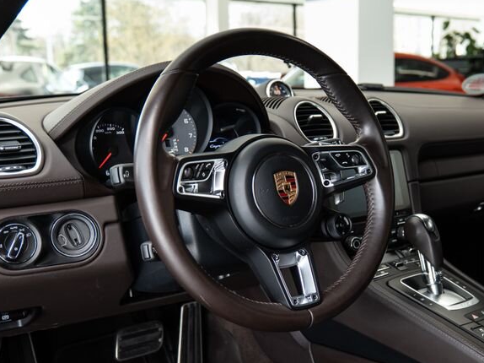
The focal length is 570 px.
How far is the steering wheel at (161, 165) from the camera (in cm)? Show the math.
Edge pixels: (259, 28), (259, 330)
Physical size ≈ 36.6 cm
Apparent size = 330 - 28 = 302 px
Distance from the camera = focal length · physical size / apparent size = 570 · 36.6 / 302 = 69.1 cm
